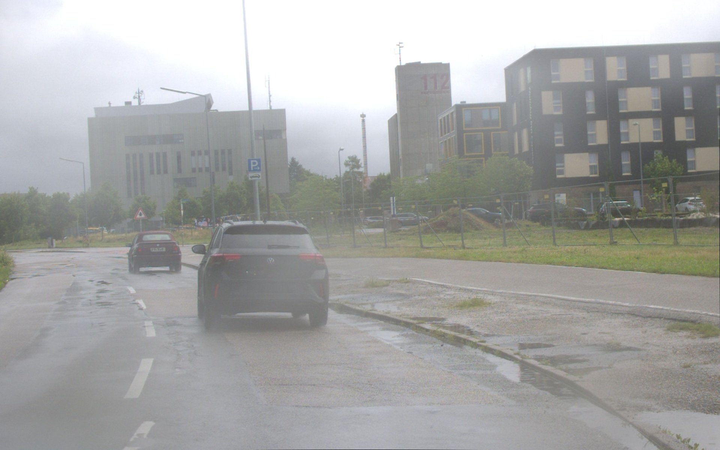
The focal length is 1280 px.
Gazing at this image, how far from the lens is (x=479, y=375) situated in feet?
41.0

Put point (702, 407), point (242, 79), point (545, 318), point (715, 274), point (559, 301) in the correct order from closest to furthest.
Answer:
1. point (702, 407)
2. point (545, 318)
3. point (559, 301)
4. point (715, 274)
5. point (242, 79)

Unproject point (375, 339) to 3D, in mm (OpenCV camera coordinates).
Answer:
(235, 1586, 17282)

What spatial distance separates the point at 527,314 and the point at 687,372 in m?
7.30

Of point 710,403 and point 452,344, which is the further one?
point 452,344

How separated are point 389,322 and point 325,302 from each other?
111 inches

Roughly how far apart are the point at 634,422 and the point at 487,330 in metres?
7.39

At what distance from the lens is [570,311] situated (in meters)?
19.3

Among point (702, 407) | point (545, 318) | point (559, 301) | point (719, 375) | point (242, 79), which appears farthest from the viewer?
point (242, 79)

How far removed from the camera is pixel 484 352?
15.1m

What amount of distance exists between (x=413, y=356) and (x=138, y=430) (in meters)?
5.84

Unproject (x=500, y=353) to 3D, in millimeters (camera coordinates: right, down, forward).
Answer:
(1606, 1478, 14442)

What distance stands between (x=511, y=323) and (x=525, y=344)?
8.92 feet

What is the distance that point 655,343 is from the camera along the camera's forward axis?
1454 centimetres

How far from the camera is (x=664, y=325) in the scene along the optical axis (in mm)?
16146

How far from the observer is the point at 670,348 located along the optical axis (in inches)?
552

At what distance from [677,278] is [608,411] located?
13004 mm

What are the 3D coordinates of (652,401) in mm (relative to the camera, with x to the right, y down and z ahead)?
(2358, 1439, 10274)

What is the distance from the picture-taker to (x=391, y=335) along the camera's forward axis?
1753 centimetres

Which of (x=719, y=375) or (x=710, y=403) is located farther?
(x=719, y=375)

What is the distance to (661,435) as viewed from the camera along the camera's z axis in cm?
901

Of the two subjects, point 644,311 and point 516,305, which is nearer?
point 644,311

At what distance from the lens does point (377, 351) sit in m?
15.1
